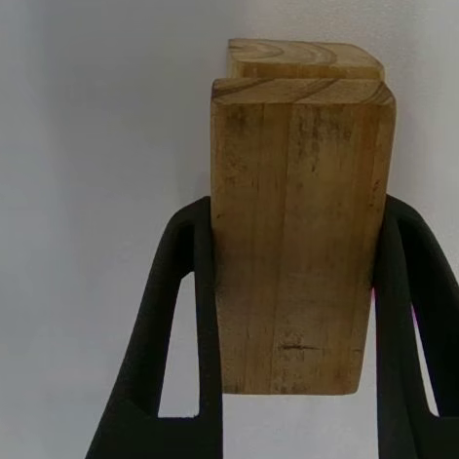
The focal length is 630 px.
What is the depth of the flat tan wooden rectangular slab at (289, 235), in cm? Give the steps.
Physical size ≈ 3.1 cm
Opposite edges: (215, 234), (376, 237)
Apparent size = √((376 - 215)² + (237 - 234)²) = 161 px
Distance from the camera = focal length · physical size / apparent size = 630 · 3.1 / 161 = 12.1 cm
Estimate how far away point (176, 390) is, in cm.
20.8
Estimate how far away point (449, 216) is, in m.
0.191
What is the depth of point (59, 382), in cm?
20.7
